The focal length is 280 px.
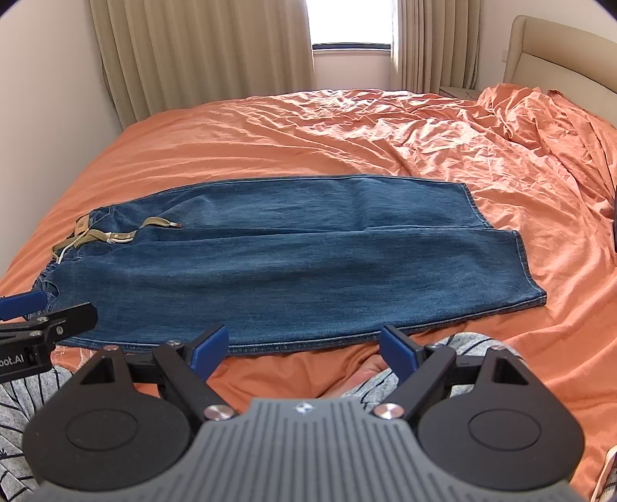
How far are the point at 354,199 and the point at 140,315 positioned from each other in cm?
44.3

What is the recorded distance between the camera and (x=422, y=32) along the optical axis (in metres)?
1.350

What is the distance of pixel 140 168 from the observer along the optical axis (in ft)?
2.429

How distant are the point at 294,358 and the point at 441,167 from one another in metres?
0.587

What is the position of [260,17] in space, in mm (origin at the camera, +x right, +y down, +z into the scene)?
(-276, -1489, 1302)

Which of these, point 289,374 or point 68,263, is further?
point 68,263

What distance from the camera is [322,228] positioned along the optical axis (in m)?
0.514

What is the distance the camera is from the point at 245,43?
141.0 cm

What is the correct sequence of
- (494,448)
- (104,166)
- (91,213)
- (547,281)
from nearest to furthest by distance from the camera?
(494,448)
(547,281)
(91,213)
(104,166)

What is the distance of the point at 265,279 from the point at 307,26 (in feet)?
5.726

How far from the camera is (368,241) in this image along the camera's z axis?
0.437 m

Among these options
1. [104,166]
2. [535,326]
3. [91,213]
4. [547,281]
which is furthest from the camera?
[104,166]

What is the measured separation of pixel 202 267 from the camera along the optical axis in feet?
1.407

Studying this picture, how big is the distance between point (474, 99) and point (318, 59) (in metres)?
1.065

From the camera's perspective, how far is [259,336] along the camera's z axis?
359 millimetres

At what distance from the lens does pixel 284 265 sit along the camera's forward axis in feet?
1.377

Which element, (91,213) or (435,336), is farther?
(91,213)

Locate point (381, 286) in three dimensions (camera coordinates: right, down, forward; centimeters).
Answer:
(10.8, 3.9, 40.4)

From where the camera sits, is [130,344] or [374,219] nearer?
[130,344]

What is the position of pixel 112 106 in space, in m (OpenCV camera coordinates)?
(-1.452, -1.146, 1.592)

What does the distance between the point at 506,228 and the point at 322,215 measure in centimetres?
37.2

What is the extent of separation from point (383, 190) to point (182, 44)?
1775 mm

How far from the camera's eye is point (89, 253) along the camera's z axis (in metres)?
0.491
